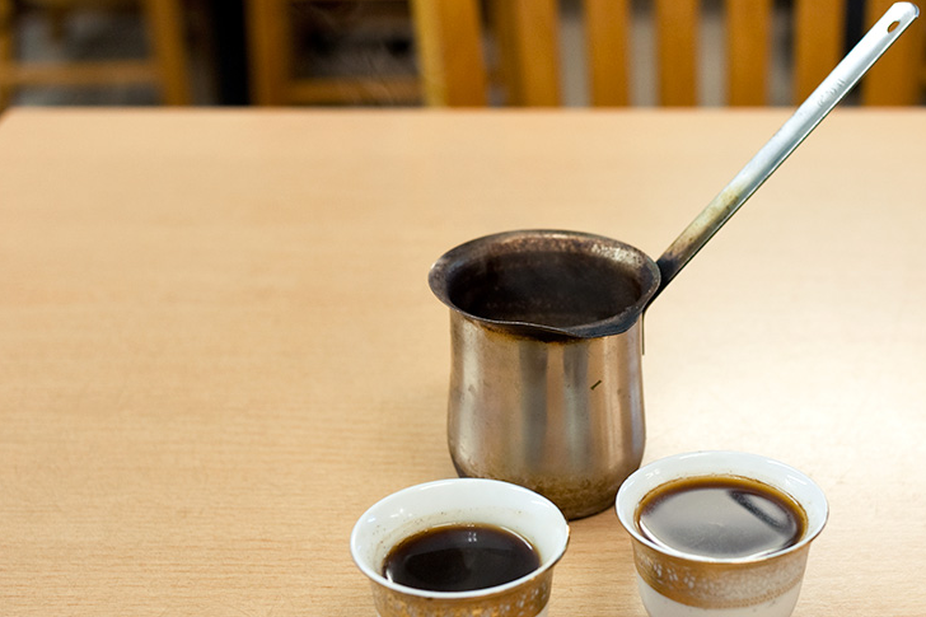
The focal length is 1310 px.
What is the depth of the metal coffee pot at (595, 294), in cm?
57.4
